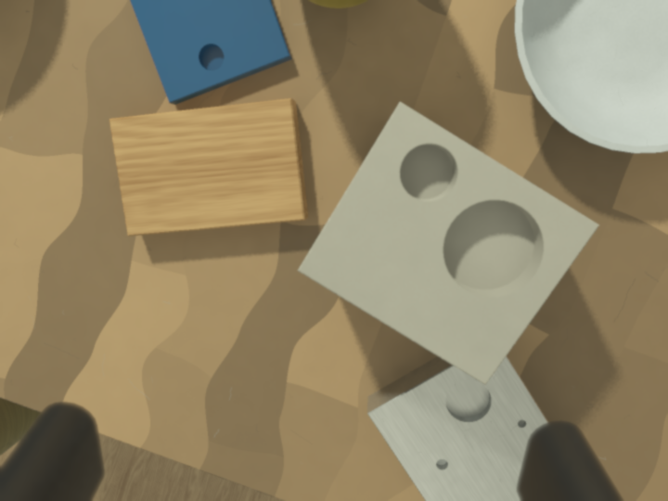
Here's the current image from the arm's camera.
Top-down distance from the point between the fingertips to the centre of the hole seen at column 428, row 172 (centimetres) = 6
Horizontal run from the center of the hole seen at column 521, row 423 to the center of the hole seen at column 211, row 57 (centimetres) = 24
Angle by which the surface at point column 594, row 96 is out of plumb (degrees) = 60
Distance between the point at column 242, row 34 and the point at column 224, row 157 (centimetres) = 6
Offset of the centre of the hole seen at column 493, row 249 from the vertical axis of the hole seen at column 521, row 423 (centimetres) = 10
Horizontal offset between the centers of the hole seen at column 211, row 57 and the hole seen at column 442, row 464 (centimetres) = 24
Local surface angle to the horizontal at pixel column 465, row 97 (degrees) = 0
